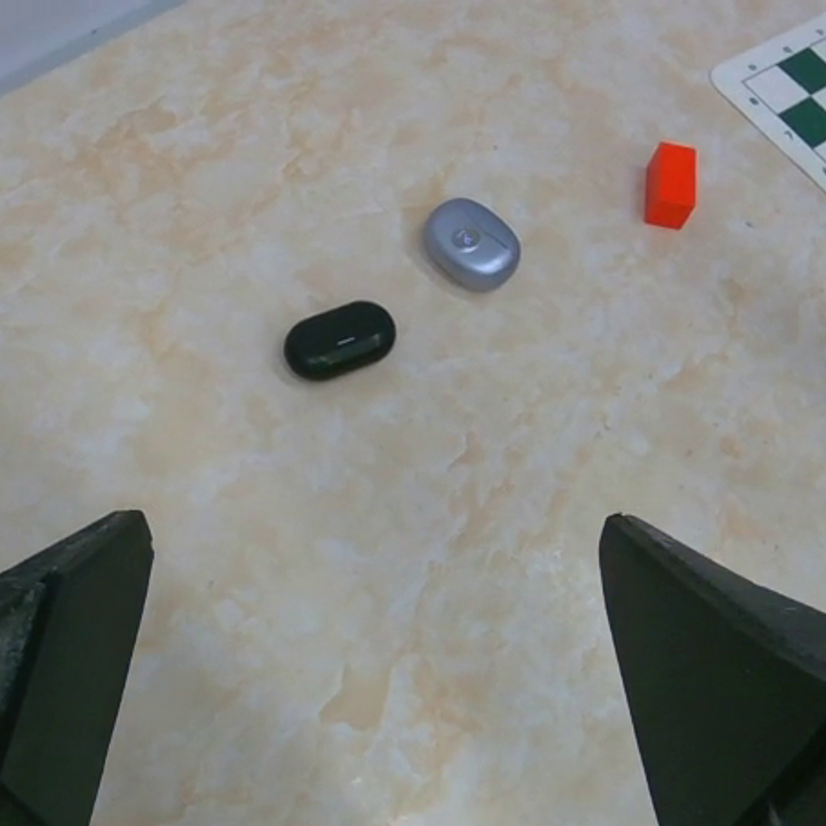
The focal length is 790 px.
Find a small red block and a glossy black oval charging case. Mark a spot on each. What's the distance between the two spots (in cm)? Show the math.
Small red block: at (674, 164), depth ≈ 51.2 cm
Glossy black oval charging case: at (342, 340), depth ≈ 44.7 cm
Offset in the image plane ≈ 24.9 cm
Depth offset = 51.2 - 44.7 = 6.5 cm
Distance = √(offset in the image plane² + depth offset²) = √(24.9² + 6.5²) = 25.7 cm
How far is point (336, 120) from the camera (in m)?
0.542
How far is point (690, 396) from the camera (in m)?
0.473
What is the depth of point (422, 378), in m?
0.468
